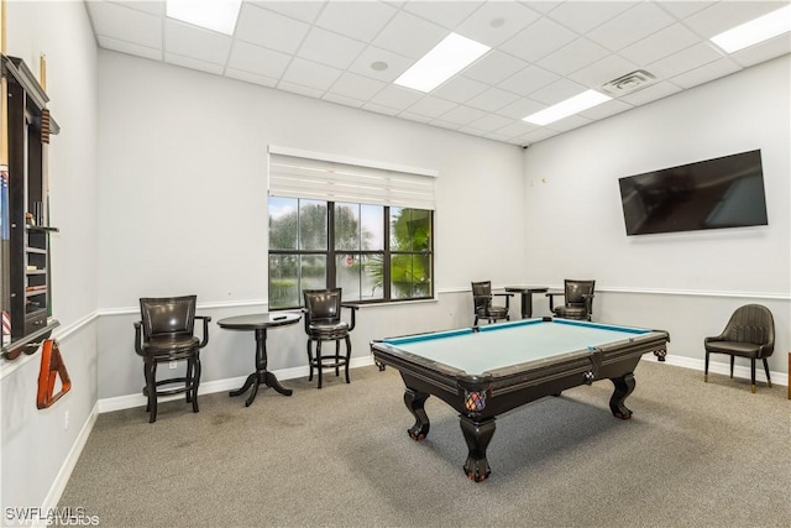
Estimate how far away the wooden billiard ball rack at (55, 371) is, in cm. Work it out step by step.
Edge pixels: (54, 338), (47, 408)
Actual size ≈ 32.4 cm
Apparent size = √((54 - 47)² + (408 - 338)²) = 70 px
Focal length ≈ 390 px
Depth = focal length × actual size / apparent size = 390 × 32.4 / 70 = 180.5 cm
